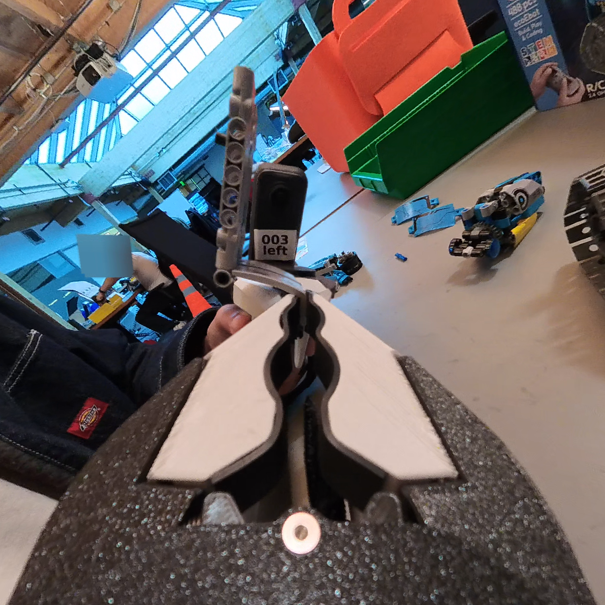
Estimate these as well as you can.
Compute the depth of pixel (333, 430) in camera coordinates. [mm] 71 millimeters
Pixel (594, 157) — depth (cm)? 32.0 centimeters
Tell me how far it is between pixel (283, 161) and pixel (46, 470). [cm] 305.5 centimeters
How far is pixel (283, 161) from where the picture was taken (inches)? 117.6 inches
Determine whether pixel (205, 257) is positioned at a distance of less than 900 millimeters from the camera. no
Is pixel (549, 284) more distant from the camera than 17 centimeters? yes
